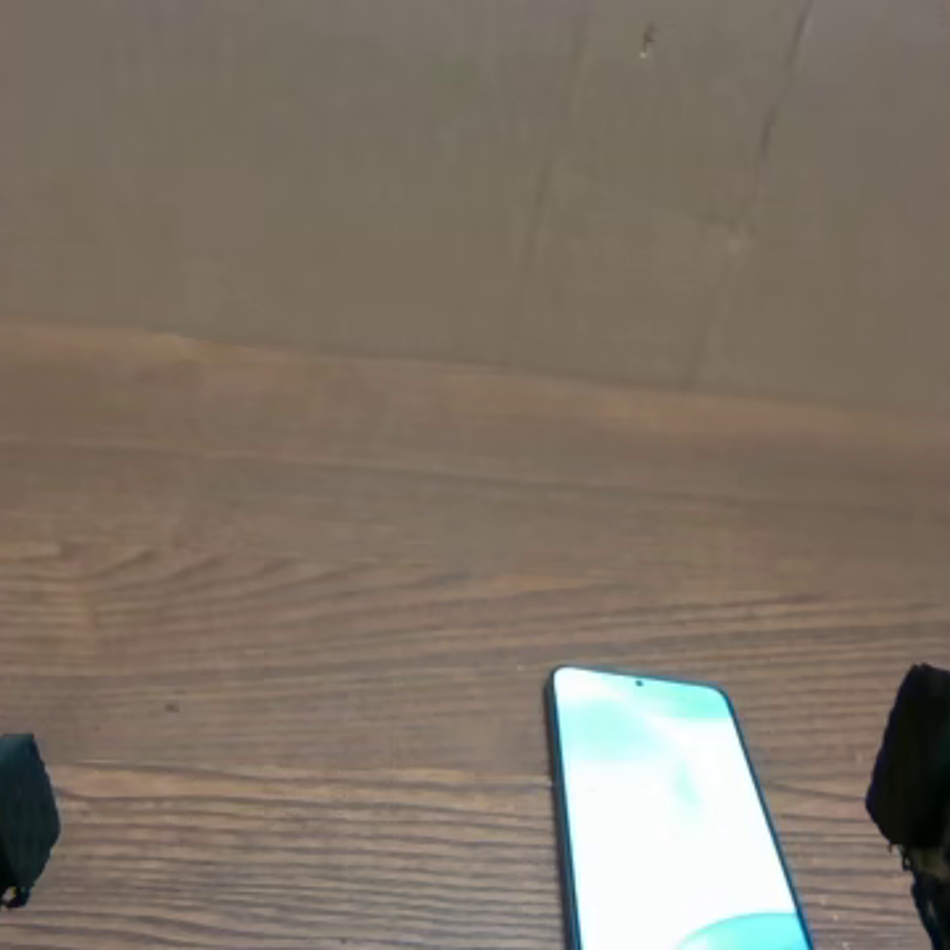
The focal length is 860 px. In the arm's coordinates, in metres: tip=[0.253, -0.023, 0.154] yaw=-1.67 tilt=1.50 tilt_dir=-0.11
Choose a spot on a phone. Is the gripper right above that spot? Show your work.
Phone: pixel (676, 880)
Where the gripper would land: below the picture
Offset right in the picture ≈ 0.108 m
Offset up in the picture ≈ 0.106 m
Picture right, in the arm's axes = (cos(yaw), sin(yaw)) = (cos(-1.67), sin(-1.67)) = (-0.099, -0.995)
Picture up, in the arm's axes = (-sin(yaw), cos(yaw)) = (0.995, -0.099)
Move = offset right × picture right + offset up × picture up = 0.108 × (-0.099, -0.995) + 0.106 × (0.995, -0.099) = (0.095, -0.118) m
Goal = tip + move = (0.253, -0.023) + (0.095, -0.118) = (0.348, -0.141) m
Distance to move = √(0.095² + (-0.118)²) = 0.151 m
Lined up (within 0.02 m)? 0.151 ≥ 0.02, so no
